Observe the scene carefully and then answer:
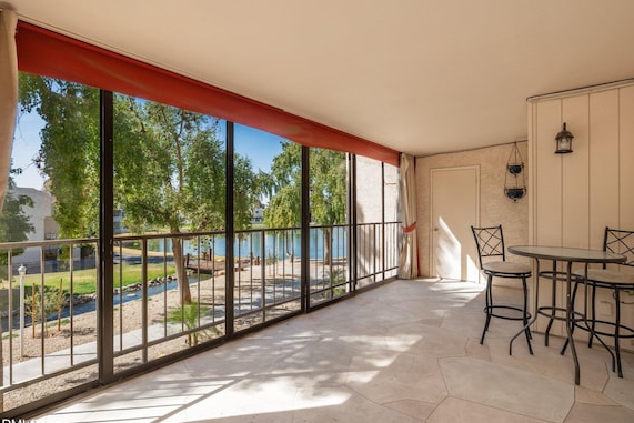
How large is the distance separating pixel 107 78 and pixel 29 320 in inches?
74.2

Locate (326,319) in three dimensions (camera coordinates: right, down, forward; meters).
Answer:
(0.10, 1.15, 3.36)

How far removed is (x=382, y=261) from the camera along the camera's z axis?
5.33 m

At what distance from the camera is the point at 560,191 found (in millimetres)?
2822

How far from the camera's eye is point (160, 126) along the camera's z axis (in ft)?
10.8

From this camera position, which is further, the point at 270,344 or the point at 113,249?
the point at 270,344

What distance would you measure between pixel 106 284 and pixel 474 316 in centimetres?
345

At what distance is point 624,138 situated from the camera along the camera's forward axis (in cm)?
257

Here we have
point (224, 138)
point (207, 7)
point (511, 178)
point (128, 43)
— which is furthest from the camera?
point (511, 178)

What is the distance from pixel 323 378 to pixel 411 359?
2.40 feet

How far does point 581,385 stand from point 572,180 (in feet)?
5.45

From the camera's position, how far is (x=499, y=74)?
2.43 meters

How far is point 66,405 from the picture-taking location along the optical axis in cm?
183

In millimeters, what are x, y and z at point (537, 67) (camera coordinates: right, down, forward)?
(1619, -1059, 2309)

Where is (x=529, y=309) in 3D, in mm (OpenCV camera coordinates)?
(2401, 1107, 3585)

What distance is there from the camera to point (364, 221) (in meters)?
6.28

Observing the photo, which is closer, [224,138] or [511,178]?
[224,138]

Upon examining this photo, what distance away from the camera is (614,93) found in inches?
103

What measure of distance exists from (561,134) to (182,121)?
145 inches

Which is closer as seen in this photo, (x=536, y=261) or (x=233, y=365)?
(x=233, y=365)

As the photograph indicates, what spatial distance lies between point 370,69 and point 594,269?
2418mm

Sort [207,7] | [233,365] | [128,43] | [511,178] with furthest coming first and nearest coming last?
[511,178], [233,365], [128,43], [207,7]

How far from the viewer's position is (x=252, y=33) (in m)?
1.83
